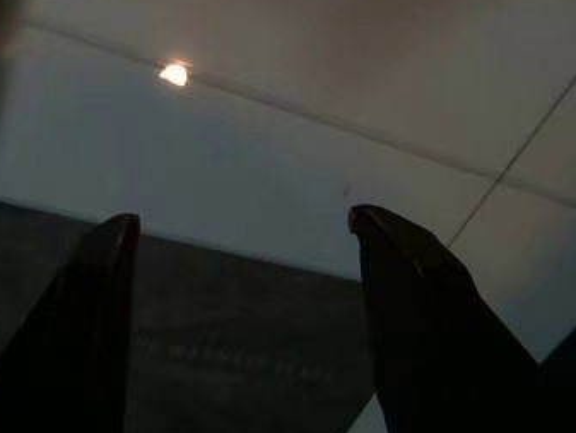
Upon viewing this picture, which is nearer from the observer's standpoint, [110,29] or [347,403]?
[110,29]

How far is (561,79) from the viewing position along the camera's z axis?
68.3 cm

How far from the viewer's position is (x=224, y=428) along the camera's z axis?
911 millimetres

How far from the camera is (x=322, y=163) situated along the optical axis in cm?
69.6

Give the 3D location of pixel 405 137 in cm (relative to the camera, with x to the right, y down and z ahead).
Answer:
(11.3, -7.8, 69.1)

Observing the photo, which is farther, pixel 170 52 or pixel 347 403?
pixel 347 403

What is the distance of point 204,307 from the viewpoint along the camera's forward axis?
0.796 m

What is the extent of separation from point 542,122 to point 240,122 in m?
0.298

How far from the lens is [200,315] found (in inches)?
31.58

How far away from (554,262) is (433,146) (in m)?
0.231

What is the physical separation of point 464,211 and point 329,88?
21.6cm

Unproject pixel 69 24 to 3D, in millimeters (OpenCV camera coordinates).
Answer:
(-189, -165, 567)

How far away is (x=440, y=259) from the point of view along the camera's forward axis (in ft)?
0.308

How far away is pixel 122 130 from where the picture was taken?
0.641 metres

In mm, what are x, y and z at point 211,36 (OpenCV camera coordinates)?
(-68, -159, 597)

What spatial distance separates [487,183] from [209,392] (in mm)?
412

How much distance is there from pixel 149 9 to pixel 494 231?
1.457 ft

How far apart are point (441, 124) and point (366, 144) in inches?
2.91

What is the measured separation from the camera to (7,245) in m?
0.705

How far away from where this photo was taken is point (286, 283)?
789 mm
